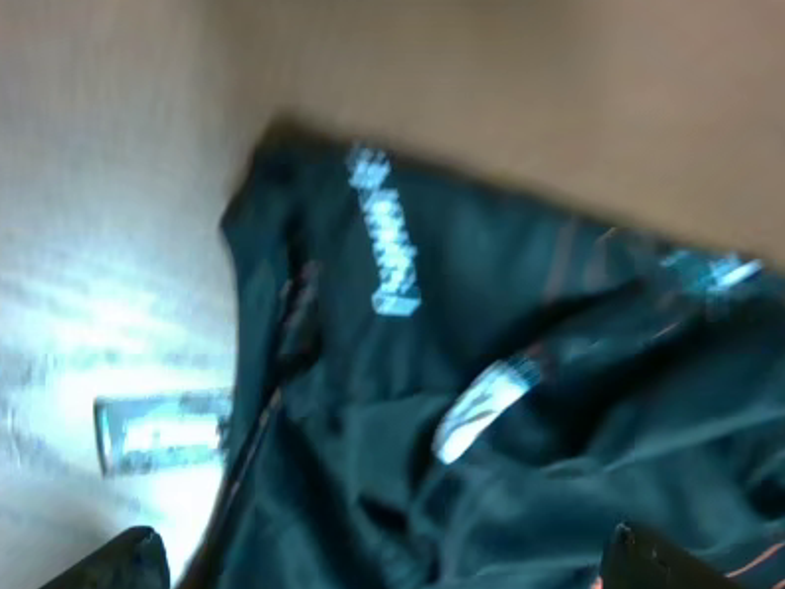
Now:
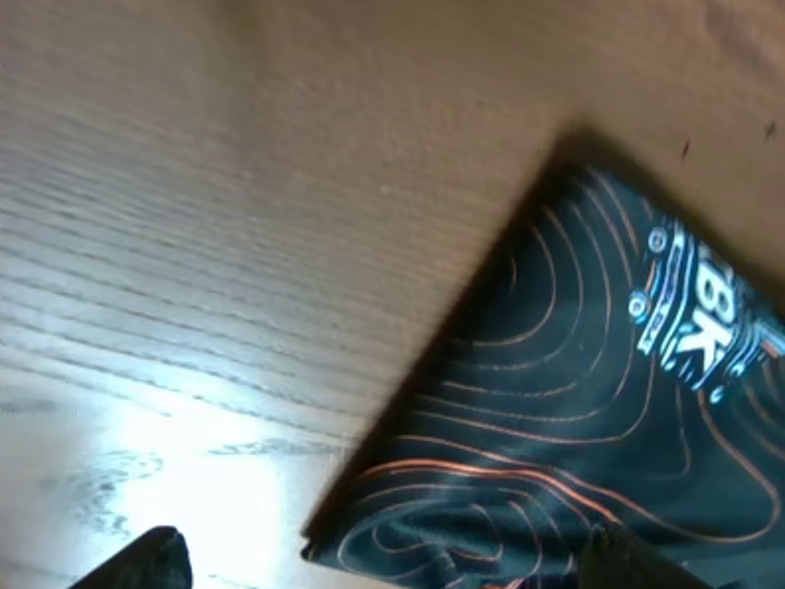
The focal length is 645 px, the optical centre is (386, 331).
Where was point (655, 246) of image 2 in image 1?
moved
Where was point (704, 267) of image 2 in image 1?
moved
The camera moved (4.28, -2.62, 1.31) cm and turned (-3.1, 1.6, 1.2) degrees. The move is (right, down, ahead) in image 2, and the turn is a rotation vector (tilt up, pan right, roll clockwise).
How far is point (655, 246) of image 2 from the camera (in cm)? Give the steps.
Same point in image 1: it moved, so can't triangulate
Depth by eye ≈ 21.9 cm
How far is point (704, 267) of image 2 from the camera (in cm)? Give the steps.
Same point in image 1: it moved, so can't triangulate
Depth by eye ≈ 22.5 cm
